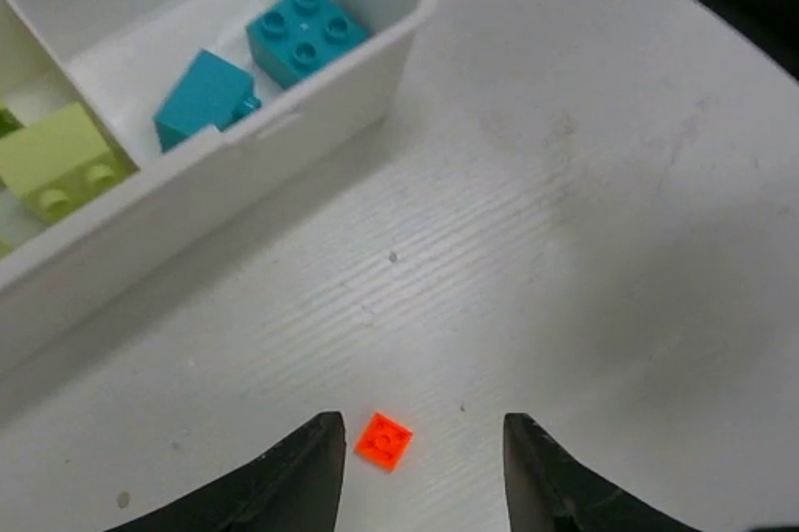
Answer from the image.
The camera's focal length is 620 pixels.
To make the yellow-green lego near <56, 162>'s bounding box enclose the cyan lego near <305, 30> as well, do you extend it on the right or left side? Right
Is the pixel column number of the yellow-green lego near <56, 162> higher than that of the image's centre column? No
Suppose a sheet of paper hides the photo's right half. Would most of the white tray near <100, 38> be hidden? No
